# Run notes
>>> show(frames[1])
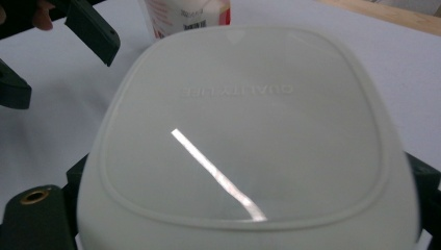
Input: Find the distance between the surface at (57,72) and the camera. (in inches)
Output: 11.2 inches.
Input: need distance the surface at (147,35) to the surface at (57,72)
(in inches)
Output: 4.9 inches.
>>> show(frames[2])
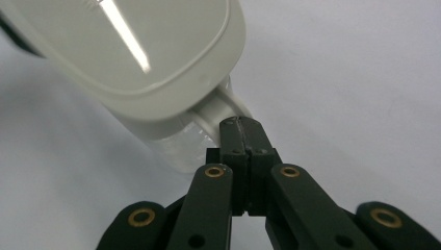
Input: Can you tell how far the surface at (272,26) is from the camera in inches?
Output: 10.0 inches.
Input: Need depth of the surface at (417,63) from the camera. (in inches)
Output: 7.8 inches.
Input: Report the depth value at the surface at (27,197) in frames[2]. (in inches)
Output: 8.2 inches.
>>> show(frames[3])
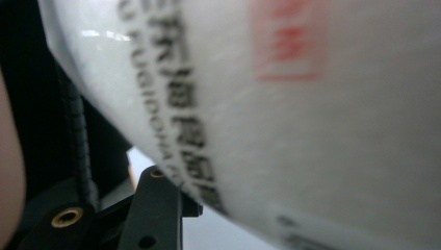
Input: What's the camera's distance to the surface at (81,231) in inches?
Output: 2.5 inches.
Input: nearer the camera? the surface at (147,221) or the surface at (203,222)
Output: The surface at (147,221).
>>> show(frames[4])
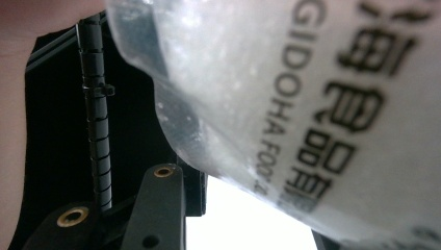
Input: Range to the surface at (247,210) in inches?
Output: 11.9 inches.
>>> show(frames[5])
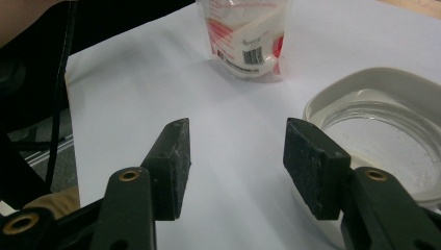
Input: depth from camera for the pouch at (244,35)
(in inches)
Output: 9.6 inches.
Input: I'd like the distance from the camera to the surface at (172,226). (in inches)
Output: 7.9 inches.
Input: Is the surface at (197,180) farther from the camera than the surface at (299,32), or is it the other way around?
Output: The surface at (299,32).
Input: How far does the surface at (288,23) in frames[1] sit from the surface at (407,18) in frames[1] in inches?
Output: 6.9 inches.
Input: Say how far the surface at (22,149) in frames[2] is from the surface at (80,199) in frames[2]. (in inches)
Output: 4.1 inches.
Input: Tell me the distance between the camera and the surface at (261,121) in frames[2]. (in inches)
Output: 7.8 inches.
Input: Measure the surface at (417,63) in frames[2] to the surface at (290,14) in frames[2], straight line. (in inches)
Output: 5.2 inches.
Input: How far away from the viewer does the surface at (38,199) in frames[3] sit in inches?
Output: 10.4 inches.
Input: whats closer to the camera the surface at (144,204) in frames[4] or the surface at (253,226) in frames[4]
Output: The surface at (144,204) in frames[4].
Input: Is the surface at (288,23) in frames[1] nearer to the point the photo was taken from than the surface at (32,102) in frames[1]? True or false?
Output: False.
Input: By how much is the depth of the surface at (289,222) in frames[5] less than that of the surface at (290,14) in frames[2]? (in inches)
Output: 2.9 inches.
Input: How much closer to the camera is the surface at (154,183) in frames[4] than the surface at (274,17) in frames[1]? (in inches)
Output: 9.6 inches.
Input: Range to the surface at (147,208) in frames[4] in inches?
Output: 2.5 inches.
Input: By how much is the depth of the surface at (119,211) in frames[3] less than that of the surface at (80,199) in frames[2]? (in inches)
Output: 4.7 inches.
